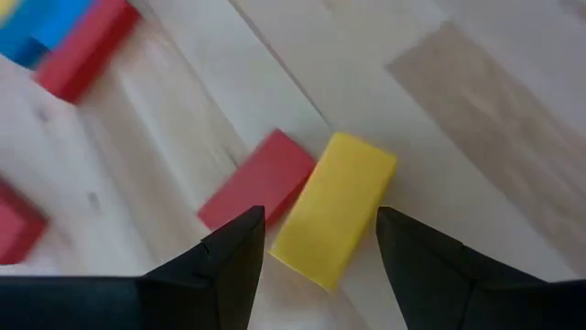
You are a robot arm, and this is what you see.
Can I get the width of the yellow block at pixel column 333, row 209? Reply in plain English.
Answer: Roughly 1.2 inches.
What would a ruler say the yellow block at pixel column 333, row 209 is, lengthwise? Reply in plain English.
Answer: Around 2.3 inches long.
What's farther from the viewpoint: the yellow block at pixel column 333, row 209 or the red block at pixel column 257, row 179? Reply in plain English.
Answer: It's the red block.
